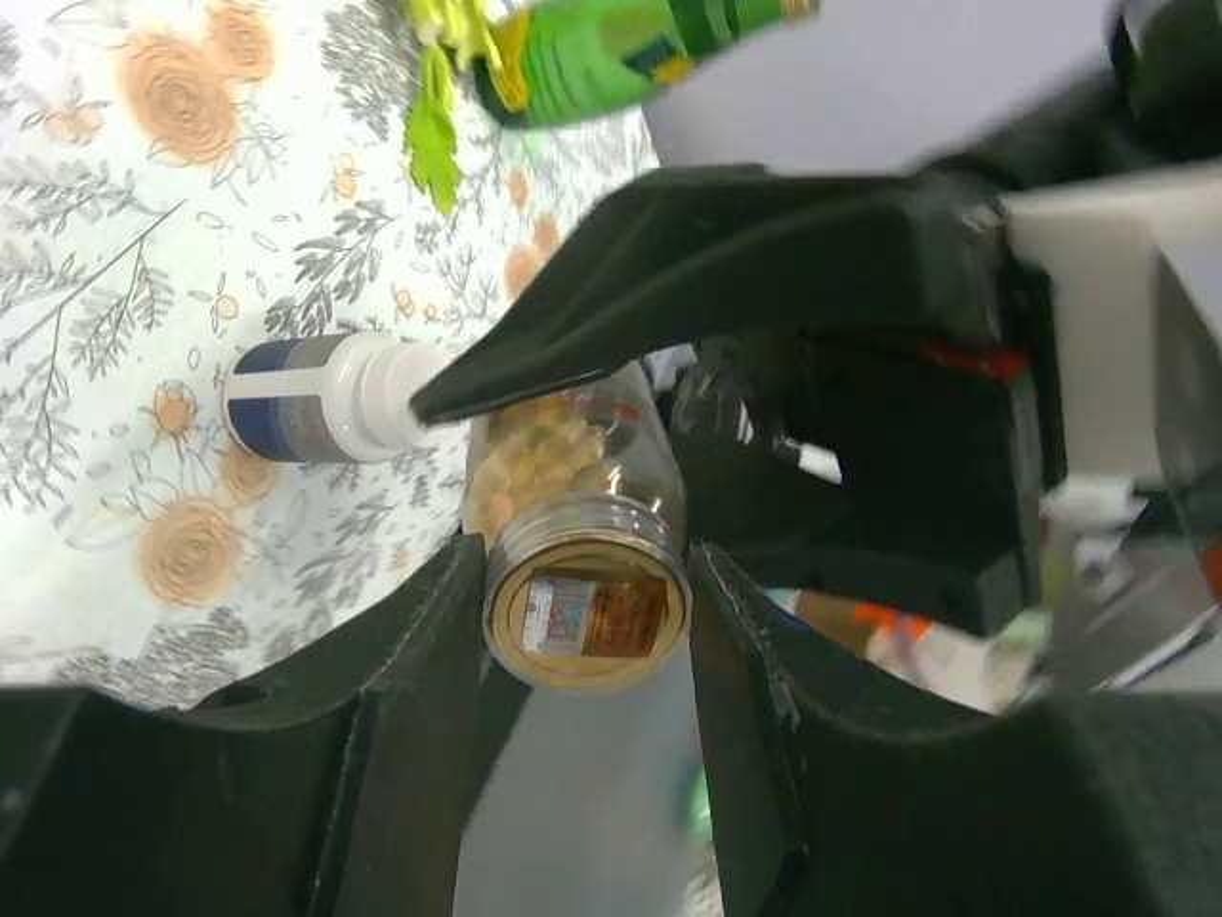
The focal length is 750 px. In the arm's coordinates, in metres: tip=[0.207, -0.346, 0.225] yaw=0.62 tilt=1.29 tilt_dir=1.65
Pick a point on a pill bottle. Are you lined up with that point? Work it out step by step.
Pill bottle: pixel (575, 501)
Going straight down, the gripper lands at: (589, 555)
Gap right in the image ≈ -0.009 m
Gap up in the image ≈ 0.011 m
Image right, in the arm's axes = (cos(yaw), sin(yaw)) = (cos(0.62), sin(0.62)) = (0.814, 0.581)
Image up, in the arm's axes = (-sin(yaw), cos(yaw)) = (-0.581, 0.814)
Move = gap right × image right + gap up × image up = -0.009 × (0.814, 0.581) + 0.011 × (-0.581, 0.814) = (-0.014, 0.004) m
Target = tip + move = (0.207, -0.346) + (-0.014, 0.004) = (0.193, -0.342) m
Length of the move = √((-0.014)² + 0.004²) = 0.015 m
Lined up (within 0.02 m)? 0.015 < 0.02, so yes
